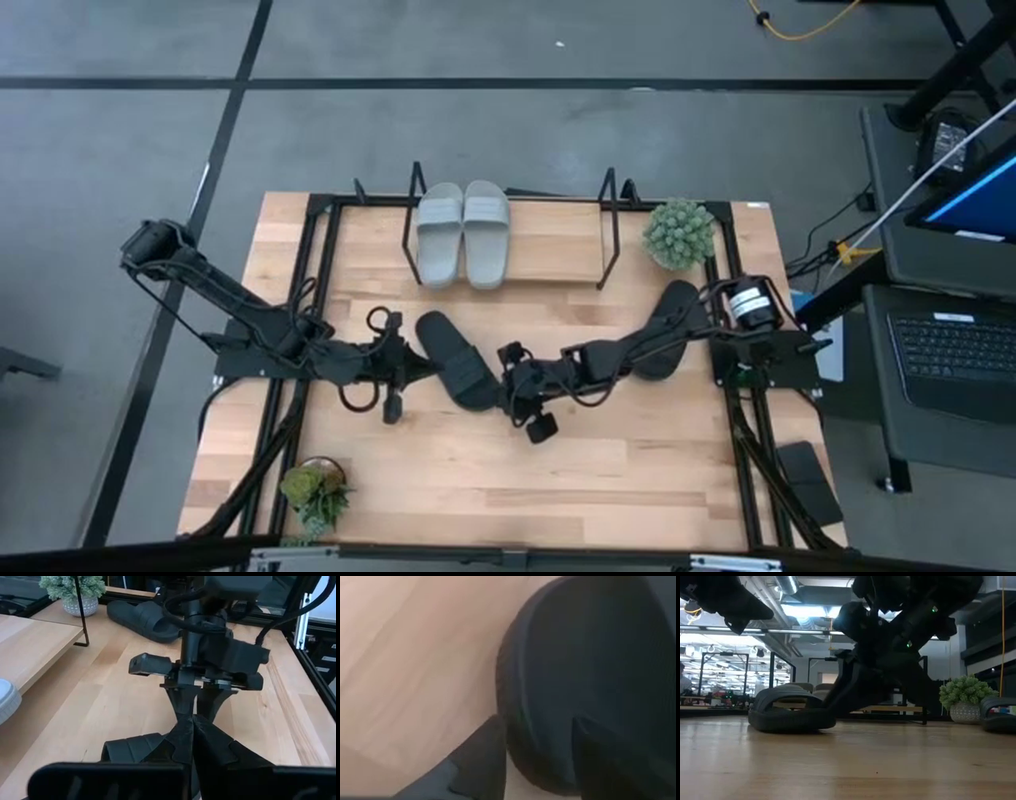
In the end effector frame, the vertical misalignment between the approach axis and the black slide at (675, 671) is 0.020 m up.
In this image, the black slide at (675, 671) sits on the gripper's right.
